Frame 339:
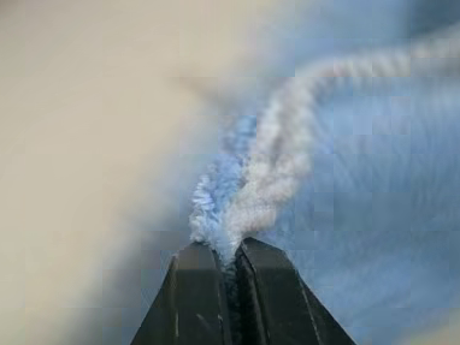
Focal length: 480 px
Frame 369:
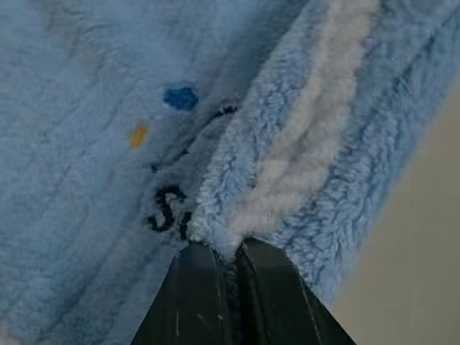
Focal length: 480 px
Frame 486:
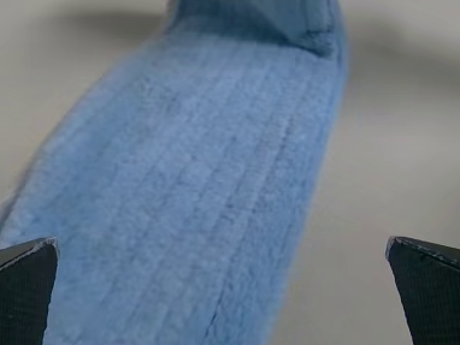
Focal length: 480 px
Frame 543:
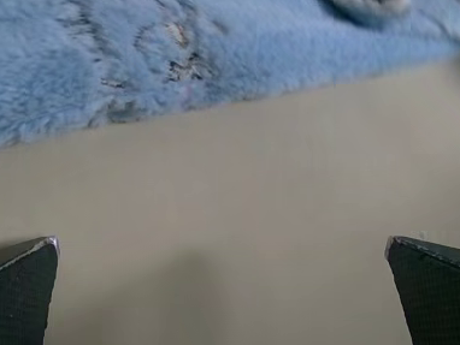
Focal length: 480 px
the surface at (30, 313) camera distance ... 8cm
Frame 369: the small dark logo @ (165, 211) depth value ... 11cm
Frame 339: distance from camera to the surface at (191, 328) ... 6cm
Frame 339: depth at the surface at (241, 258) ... 8cm
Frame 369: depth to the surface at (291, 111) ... 11cm
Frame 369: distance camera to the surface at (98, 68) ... 13cm
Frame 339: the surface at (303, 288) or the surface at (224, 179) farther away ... the surface at (224, 179)
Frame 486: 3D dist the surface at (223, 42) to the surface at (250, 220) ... 14cm
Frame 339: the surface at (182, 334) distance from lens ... 6cm
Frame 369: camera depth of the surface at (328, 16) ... 12cm
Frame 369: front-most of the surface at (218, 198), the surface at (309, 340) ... the surface at (309, 340)
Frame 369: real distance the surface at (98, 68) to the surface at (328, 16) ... 6cm
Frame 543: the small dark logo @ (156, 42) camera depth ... 13cm
